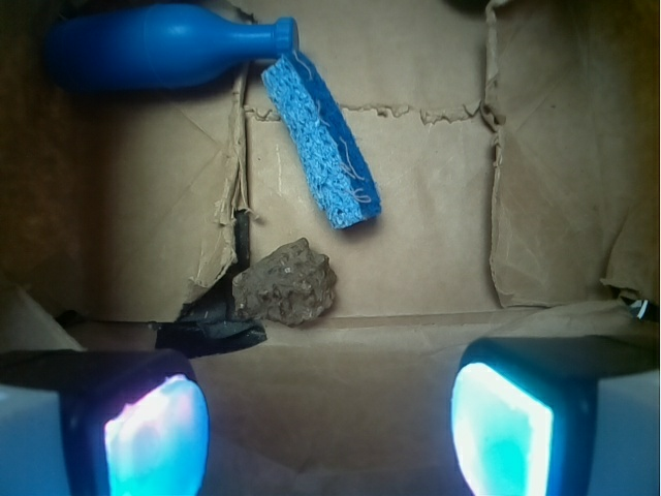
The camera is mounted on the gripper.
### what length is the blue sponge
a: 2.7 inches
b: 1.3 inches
a

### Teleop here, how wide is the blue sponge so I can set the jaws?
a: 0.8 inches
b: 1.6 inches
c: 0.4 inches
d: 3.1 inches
a

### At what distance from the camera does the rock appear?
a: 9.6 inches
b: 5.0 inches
b

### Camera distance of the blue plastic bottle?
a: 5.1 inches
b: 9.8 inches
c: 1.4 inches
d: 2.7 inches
a

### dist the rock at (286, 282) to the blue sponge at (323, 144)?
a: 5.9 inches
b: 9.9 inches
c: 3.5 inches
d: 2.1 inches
d

